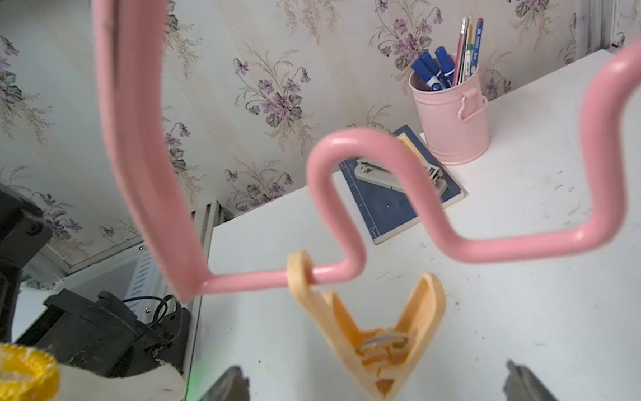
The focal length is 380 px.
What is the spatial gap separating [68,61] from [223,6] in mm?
225

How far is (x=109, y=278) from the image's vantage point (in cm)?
67.6

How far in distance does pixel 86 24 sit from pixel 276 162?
320mm

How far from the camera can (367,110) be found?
2.121 feet

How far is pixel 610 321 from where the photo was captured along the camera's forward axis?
30.3cm

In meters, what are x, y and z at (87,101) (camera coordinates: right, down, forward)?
(-0.337, -0.139, 0.595)

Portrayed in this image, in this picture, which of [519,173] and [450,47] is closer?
[519,173]

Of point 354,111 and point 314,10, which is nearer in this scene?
point 314,10

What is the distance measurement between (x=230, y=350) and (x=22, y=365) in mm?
346

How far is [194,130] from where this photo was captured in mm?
637

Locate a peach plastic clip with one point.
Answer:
[380,338]

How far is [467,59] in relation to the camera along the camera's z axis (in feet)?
1.517

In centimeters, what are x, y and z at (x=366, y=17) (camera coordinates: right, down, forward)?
(7.4, -26.4, 56.1)

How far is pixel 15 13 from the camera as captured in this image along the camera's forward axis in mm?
522

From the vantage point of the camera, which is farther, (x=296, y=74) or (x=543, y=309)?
(x=296, y=74)

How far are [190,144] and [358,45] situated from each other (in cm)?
31.5

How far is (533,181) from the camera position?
0.436m

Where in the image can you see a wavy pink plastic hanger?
(136, 99)

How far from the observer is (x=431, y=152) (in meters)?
0.534
